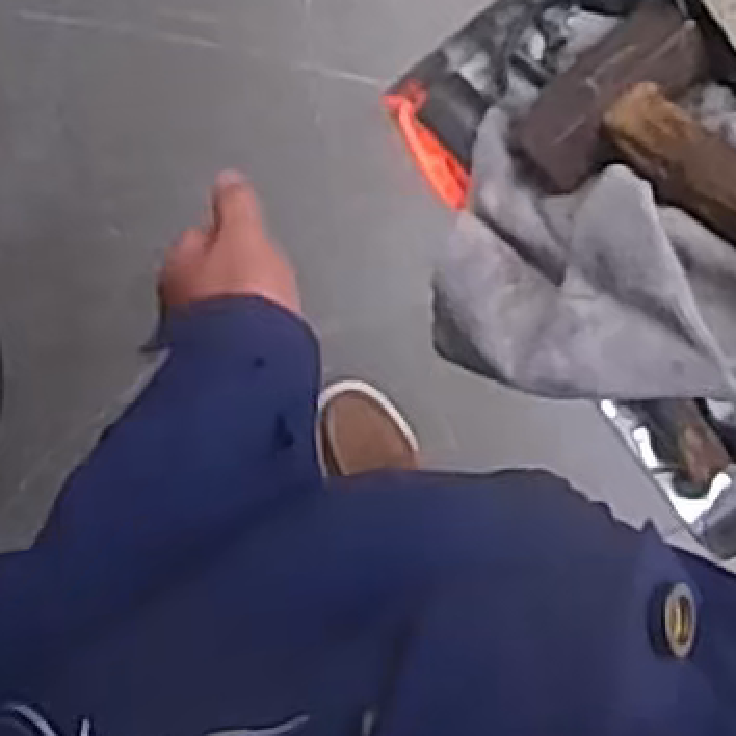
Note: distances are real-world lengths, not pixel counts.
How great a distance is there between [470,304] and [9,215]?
1.01 meters

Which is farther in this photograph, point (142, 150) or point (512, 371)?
point (142, 150)

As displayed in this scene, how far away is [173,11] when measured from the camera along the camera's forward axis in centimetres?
158.7

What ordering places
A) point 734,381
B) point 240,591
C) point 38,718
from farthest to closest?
point 734,381 → point 240,591 → point 38,718

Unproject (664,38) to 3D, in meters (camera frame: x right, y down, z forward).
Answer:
(0.137, -0.152, 0.654)

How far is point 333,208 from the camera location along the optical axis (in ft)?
5.14

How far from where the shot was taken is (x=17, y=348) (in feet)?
5.05

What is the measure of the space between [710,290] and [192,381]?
0.23 meters

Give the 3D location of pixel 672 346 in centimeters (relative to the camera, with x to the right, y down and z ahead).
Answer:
(13.2, -1.0, 60.1)

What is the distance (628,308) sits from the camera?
2.017ft

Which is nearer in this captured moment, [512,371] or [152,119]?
[512,371]

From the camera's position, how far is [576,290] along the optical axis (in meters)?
0.63

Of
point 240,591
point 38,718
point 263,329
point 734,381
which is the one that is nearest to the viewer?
point 38,718

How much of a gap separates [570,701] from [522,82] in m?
0.43

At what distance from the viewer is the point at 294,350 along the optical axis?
2.196 feet

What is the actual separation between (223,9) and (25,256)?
34.5 cm

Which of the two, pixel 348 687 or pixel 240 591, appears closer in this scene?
pixel 348 687

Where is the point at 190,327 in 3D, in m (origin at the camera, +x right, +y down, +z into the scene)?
(-0.082, -0.018, 0.665)

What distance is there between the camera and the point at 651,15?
2.171 feet

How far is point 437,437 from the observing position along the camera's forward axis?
1546mm

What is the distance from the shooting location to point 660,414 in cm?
69.3

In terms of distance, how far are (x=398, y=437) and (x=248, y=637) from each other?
1.10 metres

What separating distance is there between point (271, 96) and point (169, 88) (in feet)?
0.36
